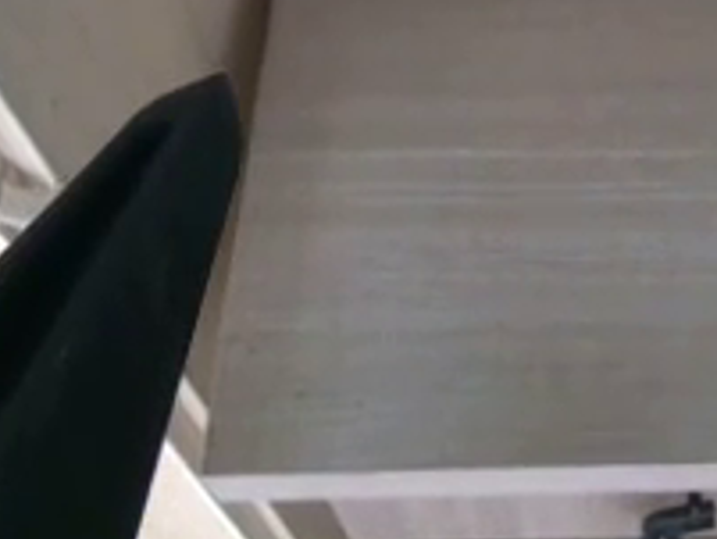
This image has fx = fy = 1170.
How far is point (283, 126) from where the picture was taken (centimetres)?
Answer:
I'd say 47.7 centimetres.
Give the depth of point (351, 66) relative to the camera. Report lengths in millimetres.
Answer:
Estimated at 486 millimetres.
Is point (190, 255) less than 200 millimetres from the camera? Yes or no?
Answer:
Yes.
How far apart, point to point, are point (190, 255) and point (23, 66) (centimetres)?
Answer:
roughly 23.3 centimetres
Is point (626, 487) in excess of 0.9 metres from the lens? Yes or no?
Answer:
No.
